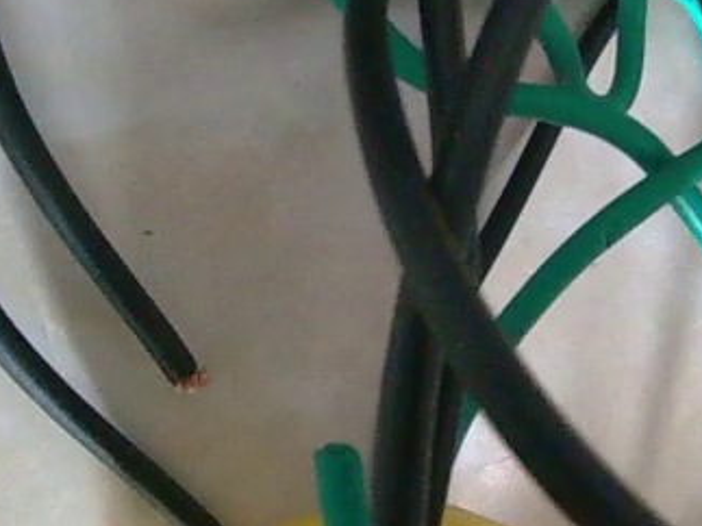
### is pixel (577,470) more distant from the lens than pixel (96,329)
no

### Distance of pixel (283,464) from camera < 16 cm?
yes

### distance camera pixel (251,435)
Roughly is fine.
9 cm

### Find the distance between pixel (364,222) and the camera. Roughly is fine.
10 cm

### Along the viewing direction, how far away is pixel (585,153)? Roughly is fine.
11 cm

